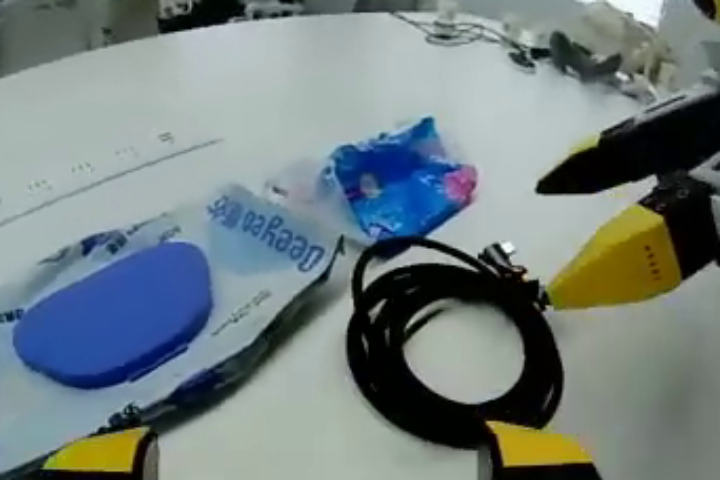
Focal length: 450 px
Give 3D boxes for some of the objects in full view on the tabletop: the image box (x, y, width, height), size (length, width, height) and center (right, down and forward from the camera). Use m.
coiled black cable: [345, 236, 219, 212], [0.104, 0.103, 0.015], [0.047, 0.047, 0.205] m

